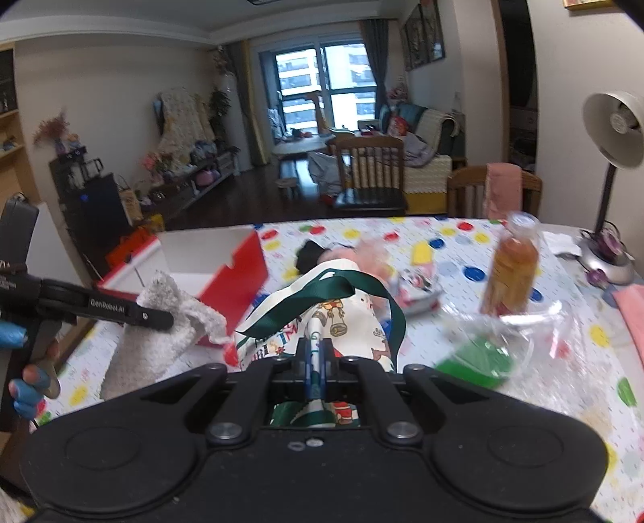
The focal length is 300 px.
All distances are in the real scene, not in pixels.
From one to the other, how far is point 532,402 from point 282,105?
527.5cm

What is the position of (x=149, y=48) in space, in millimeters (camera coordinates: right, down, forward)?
(-2002, -2722, 2417)

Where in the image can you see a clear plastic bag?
(535, 338)

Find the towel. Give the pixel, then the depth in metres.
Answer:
[161, 338], 0.272 metres

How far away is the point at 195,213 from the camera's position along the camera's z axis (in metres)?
3.319

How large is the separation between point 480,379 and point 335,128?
4944 mm

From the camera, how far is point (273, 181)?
3.837m

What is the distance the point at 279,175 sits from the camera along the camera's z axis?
3435mm

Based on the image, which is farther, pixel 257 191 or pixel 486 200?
pixel 257 191

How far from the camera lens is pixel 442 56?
1799mm

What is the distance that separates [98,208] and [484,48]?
3.039m

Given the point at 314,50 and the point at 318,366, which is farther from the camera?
the point at 314,50

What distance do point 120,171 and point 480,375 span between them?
3197mm

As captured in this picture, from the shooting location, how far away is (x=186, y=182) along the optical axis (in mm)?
3173

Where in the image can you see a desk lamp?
(608, 258)

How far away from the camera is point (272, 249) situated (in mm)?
685

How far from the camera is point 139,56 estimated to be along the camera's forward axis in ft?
7.545

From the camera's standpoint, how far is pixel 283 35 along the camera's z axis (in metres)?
3.569

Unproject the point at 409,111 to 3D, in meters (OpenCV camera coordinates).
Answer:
(1.050, -1.831, 2.891)

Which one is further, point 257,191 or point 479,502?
point 257,191
